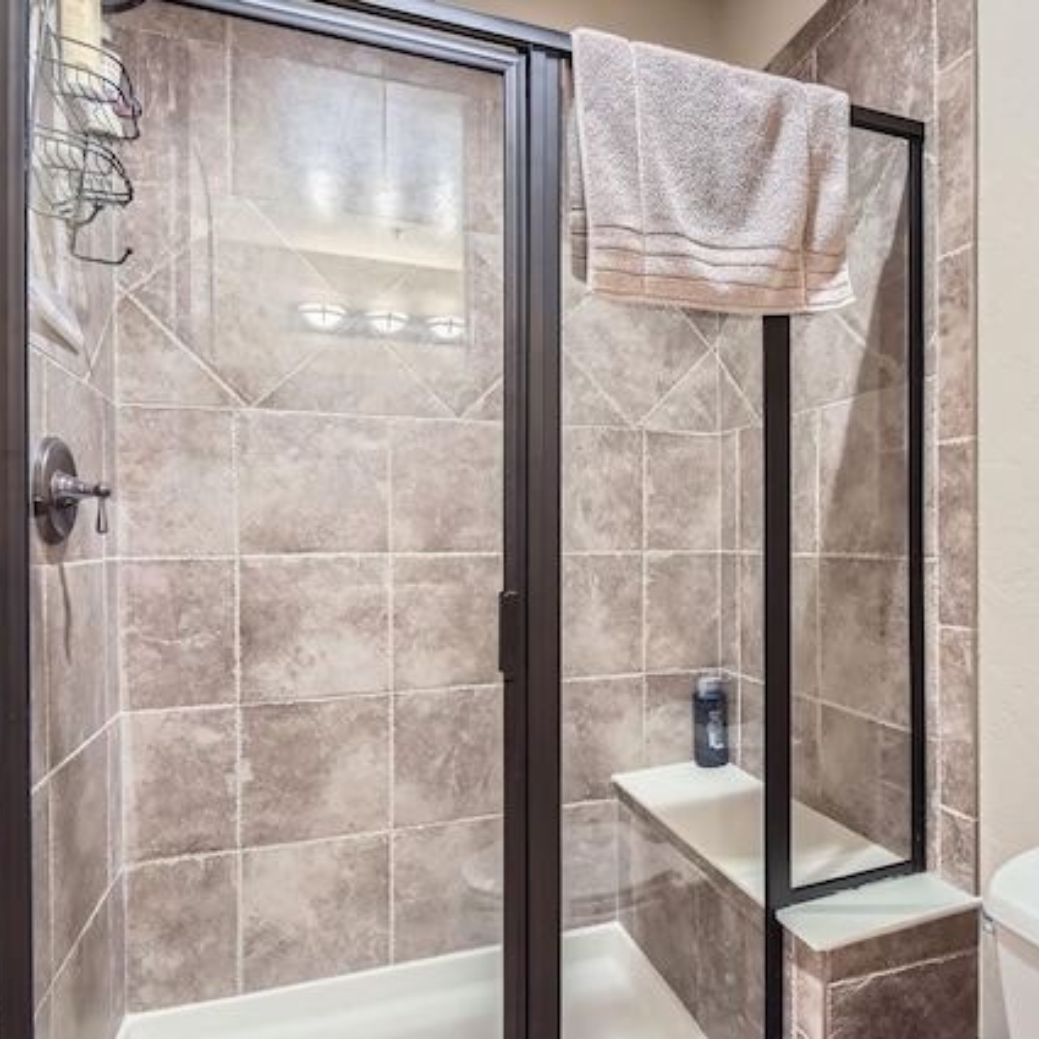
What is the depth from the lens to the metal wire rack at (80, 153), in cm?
115.7
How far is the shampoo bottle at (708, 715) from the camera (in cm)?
180.0
